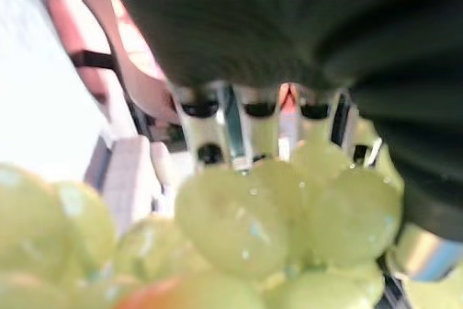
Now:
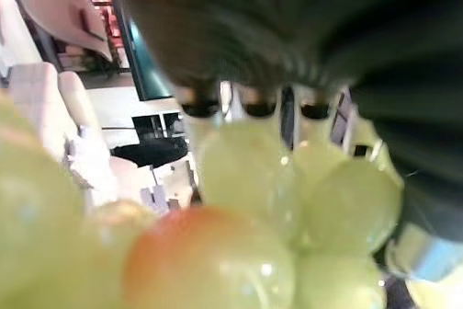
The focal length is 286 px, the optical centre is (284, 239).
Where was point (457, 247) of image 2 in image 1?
on the gripper
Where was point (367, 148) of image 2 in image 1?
on the gripper
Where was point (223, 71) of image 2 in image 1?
on the gripper
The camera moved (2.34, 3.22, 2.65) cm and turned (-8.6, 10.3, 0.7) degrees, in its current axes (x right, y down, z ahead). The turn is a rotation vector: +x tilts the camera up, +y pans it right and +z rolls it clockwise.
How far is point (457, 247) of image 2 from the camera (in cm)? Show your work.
Same point in image 1: it moves with the camera, so can't triangulate
Estimated depth ≈ 7.1 cm
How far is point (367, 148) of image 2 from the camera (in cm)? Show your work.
Same point in image 1: it moves with the camera, so can't triangulate
Estimated depth ≈ 11.2 cm
